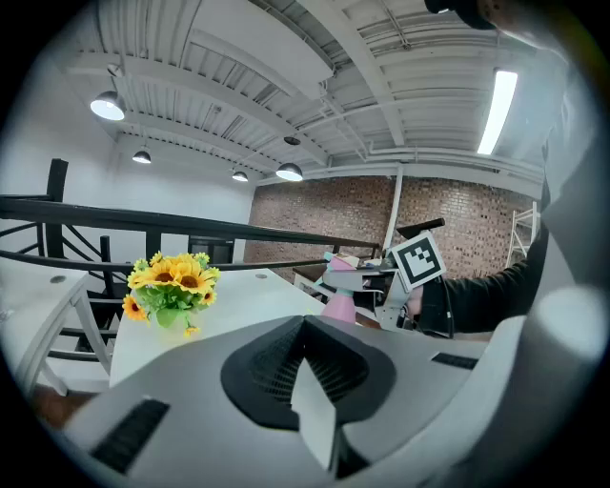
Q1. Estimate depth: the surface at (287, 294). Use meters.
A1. Around 0.557 meters.

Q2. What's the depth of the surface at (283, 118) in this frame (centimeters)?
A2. Around 212.0 centimeters.

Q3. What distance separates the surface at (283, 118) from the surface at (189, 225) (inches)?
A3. Around 107.6 inches.

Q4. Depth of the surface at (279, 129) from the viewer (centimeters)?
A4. Around 216.9 centimeters.

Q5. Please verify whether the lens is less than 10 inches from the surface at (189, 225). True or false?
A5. False.

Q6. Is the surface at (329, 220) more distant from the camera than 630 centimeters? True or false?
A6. False.

